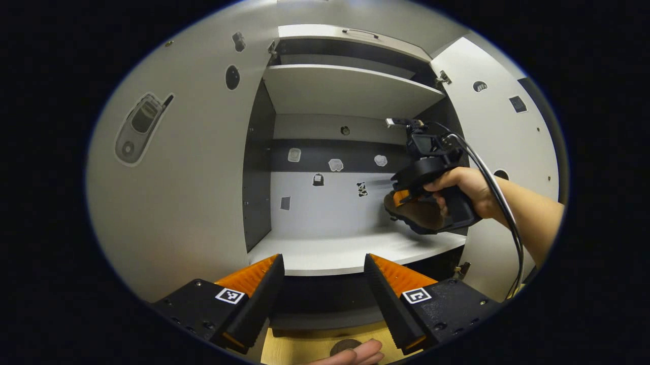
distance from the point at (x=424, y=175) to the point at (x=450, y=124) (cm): 27
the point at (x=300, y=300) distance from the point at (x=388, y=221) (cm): 41
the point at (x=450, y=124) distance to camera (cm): 31
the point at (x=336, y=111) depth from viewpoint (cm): 49
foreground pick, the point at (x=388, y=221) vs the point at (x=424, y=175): point at (x=424, y=175)
